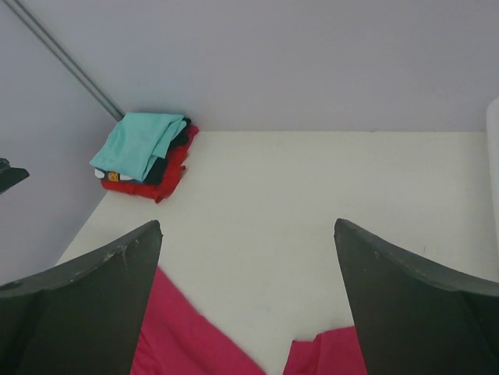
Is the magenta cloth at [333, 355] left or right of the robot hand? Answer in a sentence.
To grasp the magenta cloth at [333, 355], the jaws have to slide right.
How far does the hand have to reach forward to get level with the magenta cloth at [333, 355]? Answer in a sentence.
Depth-wise, along the approach, the magenta cloth at [333, 355] lies in front of the fingers by 0.7 cm.
